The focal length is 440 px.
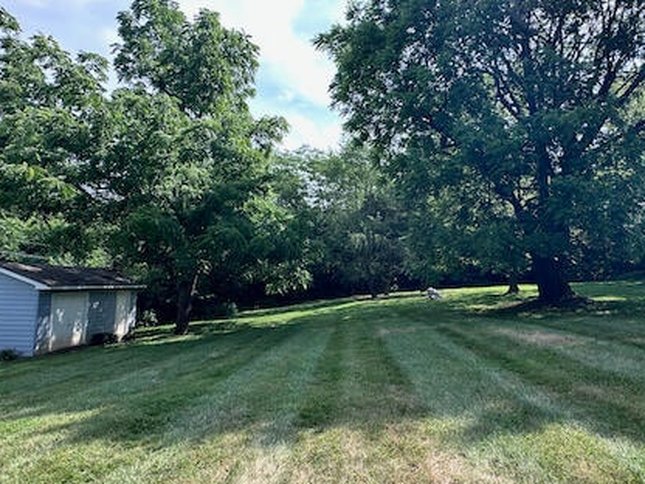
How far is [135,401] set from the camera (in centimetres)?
637

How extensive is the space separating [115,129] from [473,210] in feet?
42.6

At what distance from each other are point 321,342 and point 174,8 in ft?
61.1

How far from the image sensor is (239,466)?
3812 millimetres

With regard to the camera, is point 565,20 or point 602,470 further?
point 565,20

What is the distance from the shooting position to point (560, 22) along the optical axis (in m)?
14.7

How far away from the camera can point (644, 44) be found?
13984mm

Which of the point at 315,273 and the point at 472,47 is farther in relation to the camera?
the point at 315,273

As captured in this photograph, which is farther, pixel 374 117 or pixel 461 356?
pixel 374 117

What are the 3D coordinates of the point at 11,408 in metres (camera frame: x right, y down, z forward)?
(-4.28, 2.35, 6.63)

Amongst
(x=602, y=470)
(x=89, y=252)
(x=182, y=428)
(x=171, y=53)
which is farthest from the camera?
(x=171, y=53)

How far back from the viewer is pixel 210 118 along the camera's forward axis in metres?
17.4

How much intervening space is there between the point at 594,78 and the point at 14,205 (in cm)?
1989

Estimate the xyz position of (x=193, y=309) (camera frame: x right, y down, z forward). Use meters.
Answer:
(-7.87, 4.28, 28.44)

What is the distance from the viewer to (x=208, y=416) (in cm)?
532

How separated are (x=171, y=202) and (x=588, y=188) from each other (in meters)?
13.7

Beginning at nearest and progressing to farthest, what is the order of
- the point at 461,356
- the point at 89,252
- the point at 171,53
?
the point at 461,356
the point at 89,252
the point at 171,53

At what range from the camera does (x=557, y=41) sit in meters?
15.1

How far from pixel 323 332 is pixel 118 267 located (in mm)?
16369

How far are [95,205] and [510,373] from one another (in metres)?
15.0

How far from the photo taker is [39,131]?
52.8ft

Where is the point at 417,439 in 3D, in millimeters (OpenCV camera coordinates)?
(933, 1908, 4060)

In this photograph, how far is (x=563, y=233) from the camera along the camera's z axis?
1382 centimetres
